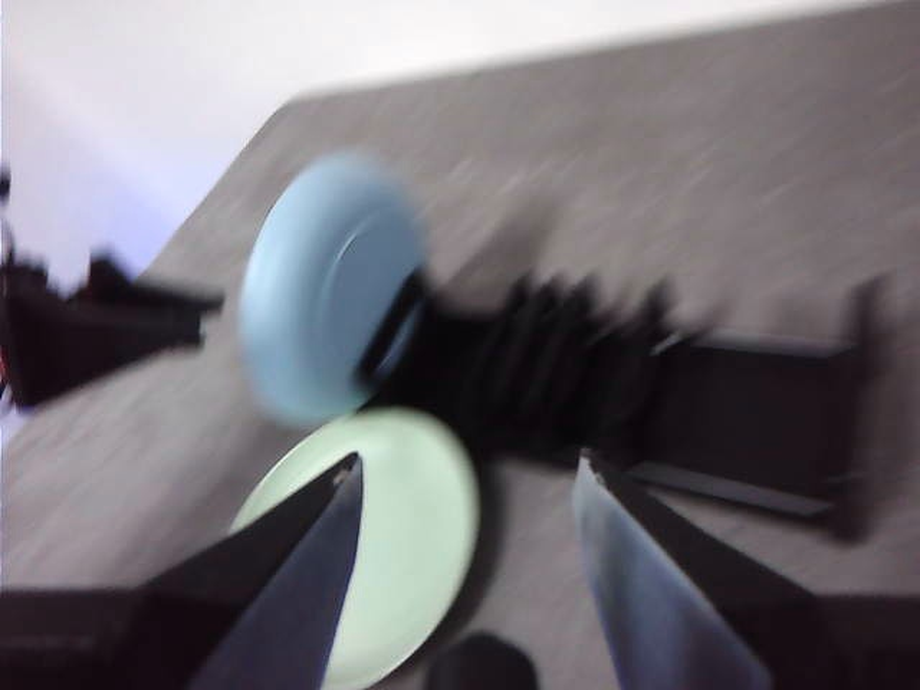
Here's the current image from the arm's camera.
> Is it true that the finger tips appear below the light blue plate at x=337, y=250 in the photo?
yep
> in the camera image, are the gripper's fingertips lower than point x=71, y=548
nope
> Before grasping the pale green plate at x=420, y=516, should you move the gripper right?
nope
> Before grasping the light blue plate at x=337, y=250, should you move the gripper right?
nope
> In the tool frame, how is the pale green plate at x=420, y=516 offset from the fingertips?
35 mm left / 206 mm down / 265 mm forward
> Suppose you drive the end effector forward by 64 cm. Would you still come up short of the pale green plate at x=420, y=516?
nope
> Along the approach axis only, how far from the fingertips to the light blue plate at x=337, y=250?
283 mm
